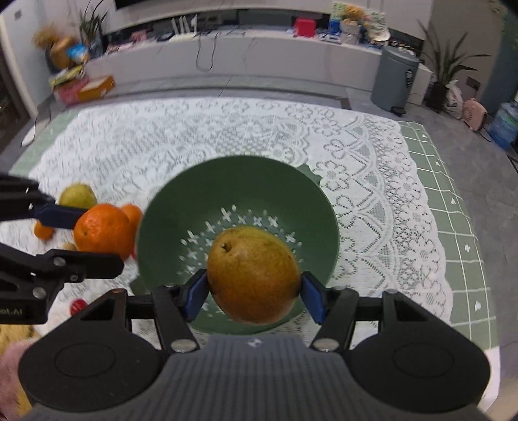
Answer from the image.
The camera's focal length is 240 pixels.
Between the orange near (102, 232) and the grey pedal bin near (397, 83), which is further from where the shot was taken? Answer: the grey pedal bin
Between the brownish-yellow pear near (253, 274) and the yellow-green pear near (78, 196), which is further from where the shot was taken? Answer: the yellow-green pear
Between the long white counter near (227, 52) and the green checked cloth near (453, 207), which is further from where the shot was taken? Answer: the long white counter
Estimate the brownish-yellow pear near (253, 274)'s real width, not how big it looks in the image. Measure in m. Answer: 0.05m
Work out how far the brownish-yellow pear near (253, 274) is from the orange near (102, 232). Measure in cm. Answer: 10cm
